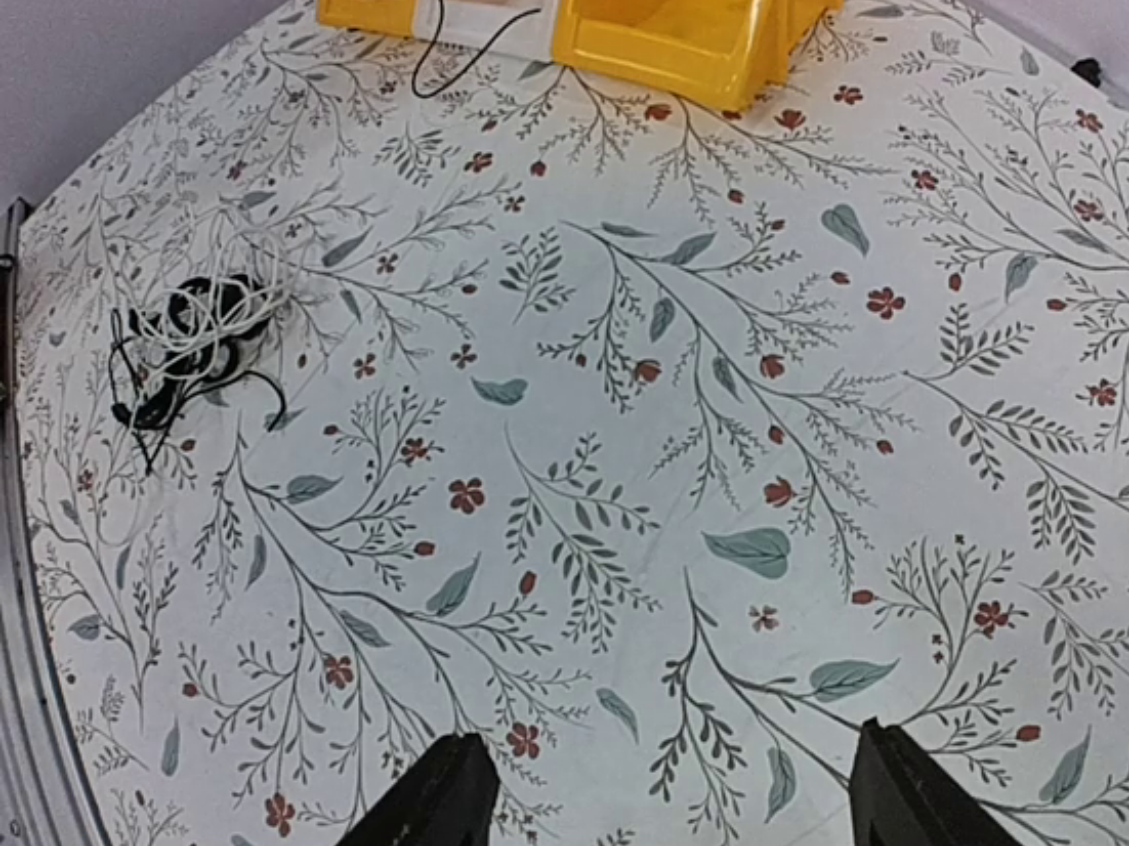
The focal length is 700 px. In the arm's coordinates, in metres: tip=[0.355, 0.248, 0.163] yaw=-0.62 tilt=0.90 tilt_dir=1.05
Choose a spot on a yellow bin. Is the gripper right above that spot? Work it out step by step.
Yellow bin: at (689, 9)
Where the gripper would land: (722, 740)
Error right in the image: about 0.005 m (as if seen from straight overhead; perspective puts the point's pixel left of the landing spot)
Error up in the image: about 0.418 m
Image right, in the arm's axes = (cos(yaw), sin(yaw)) = (cos(-0.62), sin(-0.62)) = (0.814, -0.581)
Image up, in the arm's axes = (-sin(yaw), cos(yaw)) = (0.581, 0.814)
Move = error right * image right + error up * image up = 0.005 * (0.814, -0.581) + 0.418 * (0.581, 0.814) = (0.247, 0.337) m
New position = tip + move = (0.355, 0.248) + (0.247, 0.337) = (0.602, 0.585) m
Length of the move = sqrt(0.247^2 + 0.337^2) = 0.418 m
Lined up (within 0.02 m)? 0.418 >= 0.02, so no
